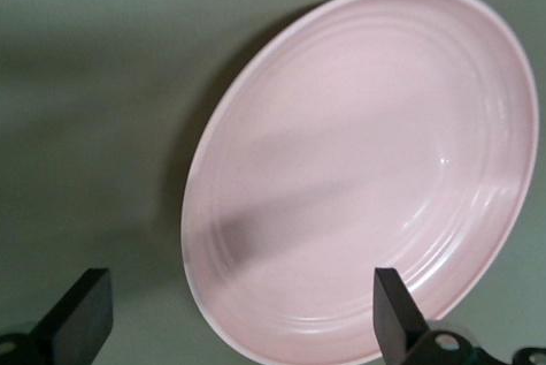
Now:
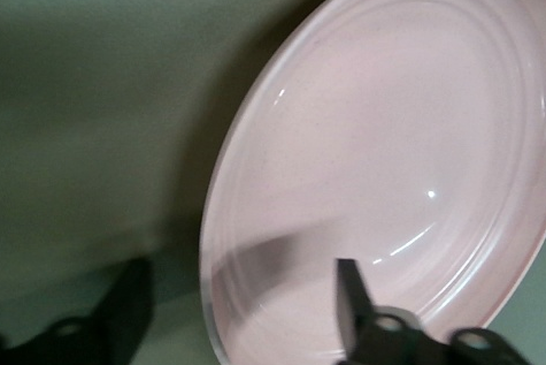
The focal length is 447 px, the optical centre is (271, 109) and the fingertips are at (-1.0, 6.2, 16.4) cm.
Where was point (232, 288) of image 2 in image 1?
[213, 252]
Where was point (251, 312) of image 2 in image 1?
[231, 274]
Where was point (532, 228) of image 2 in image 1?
[503, 213]
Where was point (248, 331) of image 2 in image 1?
[229, 290]
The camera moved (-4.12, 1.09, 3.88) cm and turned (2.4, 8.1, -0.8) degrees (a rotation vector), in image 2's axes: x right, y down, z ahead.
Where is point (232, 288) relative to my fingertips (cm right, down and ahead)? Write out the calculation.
Match in image 1: (213, 252)
Lens distortion: small
Corrected for the turn = (213, 252) rotated by (-2.4, -8.1, 0.8) degrees = (143, 276)
Shift in x = 143 - 232 = -89 px
Pixels from centre = 143 - 271 = -128 px
Depth = (focal length * move right - pixels from centre * move ahead) / shift = (447 * (-4.12) - (-128) * 3.88) / (-89) = (-1841.64 - (-496.64)) / (-89) = -1345 / (-89) = 15.1 cm
Right of the camera = (x - centre x) * depth / focal length = (232 - 271) * 15.1 / 447 = -1.3 cm
Down from the camera = (y - centre y) * depth / focal length = (288 - 109) * 15.1 / 447 = 6.0 cm
Offset = (right, down, depth) - fingertips = (-1.3, 6.0, 15.1) - (-1.0, 6.2, 16.4) = (-0.3, -0.2, -1.3) cm
Between the fingers? yes
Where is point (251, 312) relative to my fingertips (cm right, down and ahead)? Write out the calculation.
Match in image 1: (231, 274)
Lens distortion: small
Corrected for the turn = (231, 274) rotated by (-2.4, -8.1, 0.8) degrees = (162, 299)
Shift in x = 162 - 251 = -89 px
Pixels from centre = 162 - 271 = -109 px
Depth = (focal length * move right - pixels from centre * move ahead) / shift = (447 * (-4.12) - (-109) * 3.88) / (-89) = (-1841.64 - (-422.92)) / (-89) = -1418.72 / (-89) = 15.9 cm
Right of the camera = (x - centre x) * depth / focal length = (251 - 271) * 15.9 / 447 = -0.7 cm
Down from the camera = (y - centre y) * depth / focal length = (312 - 109) * 15.9 / 447 = 7.2 cm
Offset = (right, down, depth) - fingertips = (-0.7, 7.2, 15.9) - (-1.0, 6.2, 16.4) = (0.3, 1.0, -0.5) cm
Between the fingers? maybe
